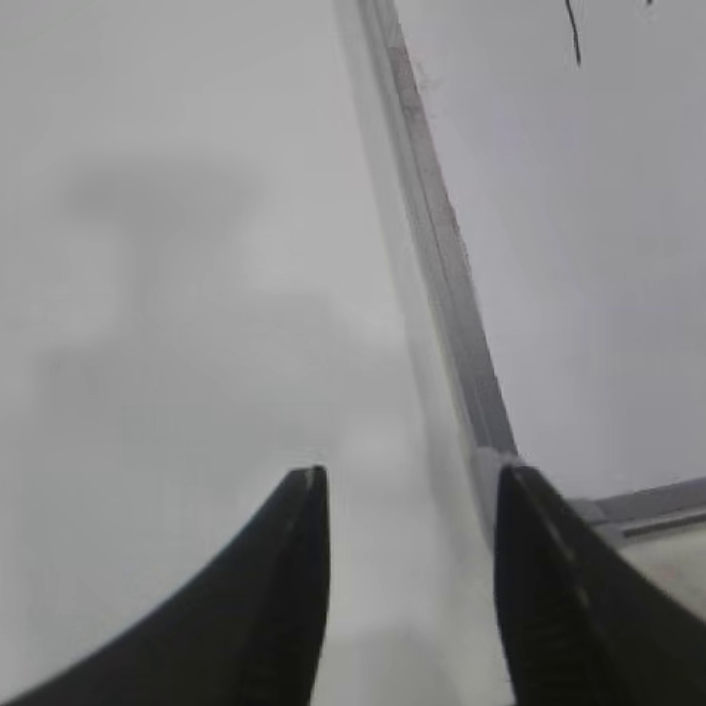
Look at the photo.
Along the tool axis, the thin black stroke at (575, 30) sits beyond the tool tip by 34.5 cm.
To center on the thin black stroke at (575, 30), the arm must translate right.
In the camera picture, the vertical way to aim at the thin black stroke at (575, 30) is up.
